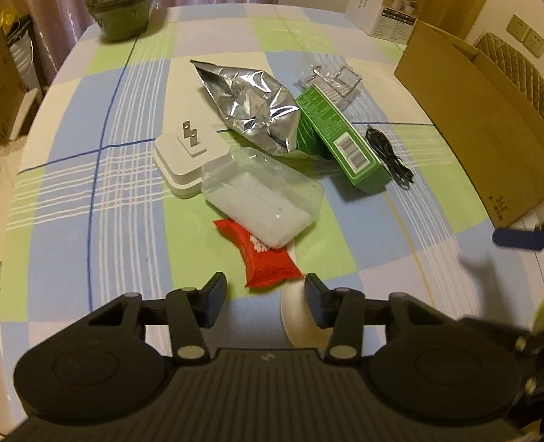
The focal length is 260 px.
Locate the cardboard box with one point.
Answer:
[481,116]

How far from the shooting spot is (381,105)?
33.6 cm

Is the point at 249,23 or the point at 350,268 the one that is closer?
the point at 350,268

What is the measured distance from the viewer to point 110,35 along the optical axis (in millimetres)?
308

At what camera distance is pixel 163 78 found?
29.1 centimetres

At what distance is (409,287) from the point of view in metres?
0.212

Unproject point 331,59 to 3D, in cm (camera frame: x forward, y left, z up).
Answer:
(37.4, -10.3, 27.5)

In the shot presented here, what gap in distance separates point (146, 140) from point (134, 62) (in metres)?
0.188

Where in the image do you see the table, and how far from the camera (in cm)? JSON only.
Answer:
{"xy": [81, 210], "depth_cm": 19.6}

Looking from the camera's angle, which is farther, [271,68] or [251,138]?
[271,68]

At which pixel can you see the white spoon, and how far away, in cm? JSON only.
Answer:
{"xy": [296, 316], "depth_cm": 17.8}

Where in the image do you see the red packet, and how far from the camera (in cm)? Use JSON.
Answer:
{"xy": [269, 258], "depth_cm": 18.1}

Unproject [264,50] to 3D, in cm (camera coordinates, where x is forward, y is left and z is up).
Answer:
(35.5, 1.2, 27.6)

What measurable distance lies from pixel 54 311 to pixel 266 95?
0.277m

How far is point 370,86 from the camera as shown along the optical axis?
1.169 feet

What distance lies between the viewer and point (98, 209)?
0.200 m

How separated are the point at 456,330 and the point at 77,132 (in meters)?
0.364

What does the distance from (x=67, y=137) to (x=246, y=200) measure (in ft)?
0.789

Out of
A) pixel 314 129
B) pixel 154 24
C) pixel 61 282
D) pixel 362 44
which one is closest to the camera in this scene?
pixel 61 282

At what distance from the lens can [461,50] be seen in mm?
330

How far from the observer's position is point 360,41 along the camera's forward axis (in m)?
0.446
